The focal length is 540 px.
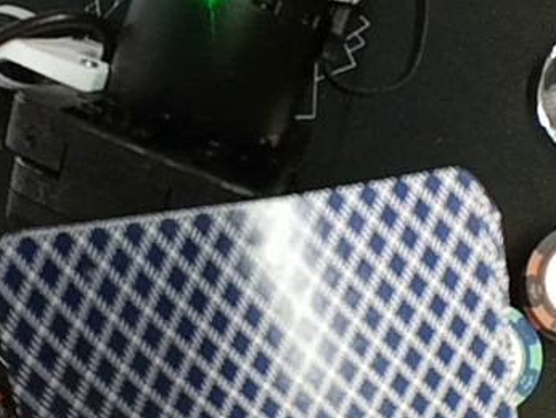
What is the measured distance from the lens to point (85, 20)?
142 mm

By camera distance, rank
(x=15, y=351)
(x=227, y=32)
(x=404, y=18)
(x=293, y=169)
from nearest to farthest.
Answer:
(x=15, y=351)
(x=227, y=32)
(x=293, y=169)
(x=404, y=18)

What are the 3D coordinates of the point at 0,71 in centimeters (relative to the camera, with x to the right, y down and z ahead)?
(-8.3, -4.0, 14.4)

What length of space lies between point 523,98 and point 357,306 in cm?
16.8

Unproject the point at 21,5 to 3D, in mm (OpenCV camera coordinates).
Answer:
(-165, -126, 303)

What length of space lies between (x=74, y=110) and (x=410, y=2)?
0.16m

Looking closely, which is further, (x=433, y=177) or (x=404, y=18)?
(x=404, y=18)

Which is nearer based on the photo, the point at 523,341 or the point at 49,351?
the point at 49,351

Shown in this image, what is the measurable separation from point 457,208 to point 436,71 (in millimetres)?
160

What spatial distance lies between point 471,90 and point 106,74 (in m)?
0.14

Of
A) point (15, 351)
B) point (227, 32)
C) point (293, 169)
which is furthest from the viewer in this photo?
point (293, 169)

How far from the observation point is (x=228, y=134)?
134mm

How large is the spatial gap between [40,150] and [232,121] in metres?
0.05

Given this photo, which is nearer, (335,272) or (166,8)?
(335,272)

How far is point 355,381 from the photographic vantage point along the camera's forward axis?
0.06 meters

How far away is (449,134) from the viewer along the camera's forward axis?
0.20 m

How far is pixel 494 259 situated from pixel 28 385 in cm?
5.9

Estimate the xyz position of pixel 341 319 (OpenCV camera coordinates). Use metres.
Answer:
(0.007, 0.013, 0.062)

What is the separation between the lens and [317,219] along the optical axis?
62mm

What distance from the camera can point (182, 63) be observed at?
126 millimetres

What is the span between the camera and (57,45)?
0.462ft

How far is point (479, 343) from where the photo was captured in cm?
6.4

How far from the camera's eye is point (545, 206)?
7.15 inches
